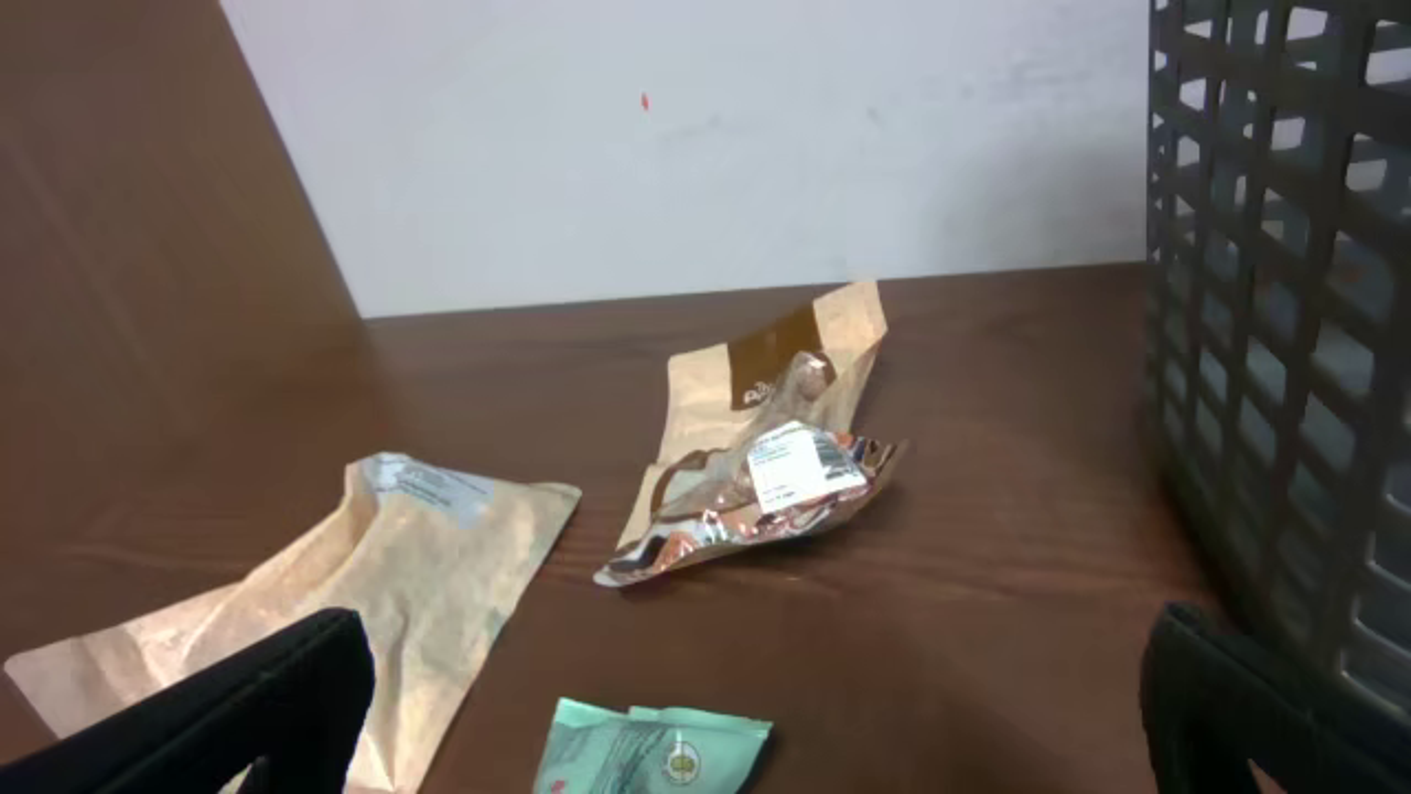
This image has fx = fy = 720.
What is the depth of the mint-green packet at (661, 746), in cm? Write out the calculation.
Actual span ≈ 7.5 cm
Edges: (547, 746), (761, 746)
Span in pixels = 761 − 547 = 214 px
Distance from the camera = focal length × actual span ÷ span in pixels = 720 × 7.5 ÷ 214 = 25.2 cm
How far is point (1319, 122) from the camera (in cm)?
17.7
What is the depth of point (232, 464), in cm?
52.9
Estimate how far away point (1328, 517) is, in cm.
21.2
